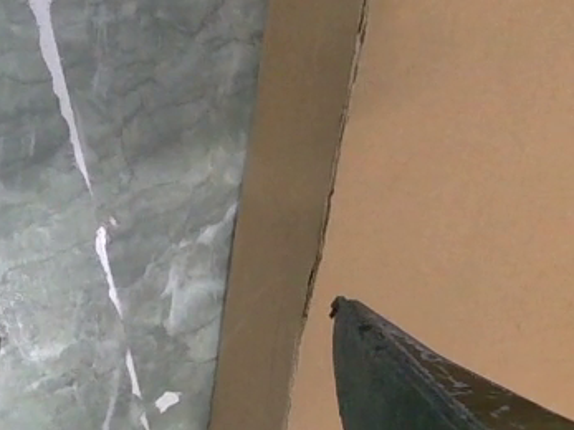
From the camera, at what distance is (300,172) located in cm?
17.2

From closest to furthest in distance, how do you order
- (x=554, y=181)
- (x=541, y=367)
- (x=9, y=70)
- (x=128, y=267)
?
(x=9, y=70)
(x=128, y=267)
(x=554, y=181)
(x=541, y=367)

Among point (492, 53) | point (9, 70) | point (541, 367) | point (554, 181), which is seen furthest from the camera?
point (541, 367)

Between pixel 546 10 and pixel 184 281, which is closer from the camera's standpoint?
pixel 184 281

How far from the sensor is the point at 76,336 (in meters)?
0.206

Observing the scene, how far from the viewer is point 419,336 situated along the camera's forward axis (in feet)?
0.836

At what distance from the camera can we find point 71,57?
18.3cm

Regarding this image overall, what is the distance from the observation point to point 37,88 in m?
0.181

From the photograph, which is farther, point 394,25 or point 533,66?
point 533,66

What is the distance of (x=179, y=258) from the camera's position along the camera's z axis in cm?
21.2

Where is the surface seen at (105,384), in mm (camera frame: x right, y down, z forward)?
(-56, 52, 214)

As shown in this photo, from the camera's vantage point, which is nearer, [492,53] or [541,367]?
[492,53]

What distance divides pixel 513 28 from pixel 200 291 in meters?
0.126

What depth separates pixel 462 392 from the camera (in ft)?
0.320

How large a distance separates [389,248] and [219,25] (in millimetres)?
91

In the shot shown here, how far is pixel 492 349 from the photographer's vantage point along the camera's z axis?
270 mm

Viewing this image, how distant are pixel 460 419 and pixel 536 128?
179 millimetres

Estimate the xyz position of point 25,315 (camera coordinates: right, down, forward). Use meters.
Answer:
(-0.076, 0.029, 0.198)

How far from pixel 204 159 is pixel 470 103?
0.088 m

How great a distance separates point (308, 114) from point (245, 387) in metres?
0.079

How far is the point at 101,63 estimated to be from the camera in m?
0.187

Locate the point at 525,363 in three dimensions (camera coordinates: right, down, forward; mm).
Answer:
(88, 56, 280)

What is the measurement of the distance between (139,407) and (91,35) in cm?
11.5
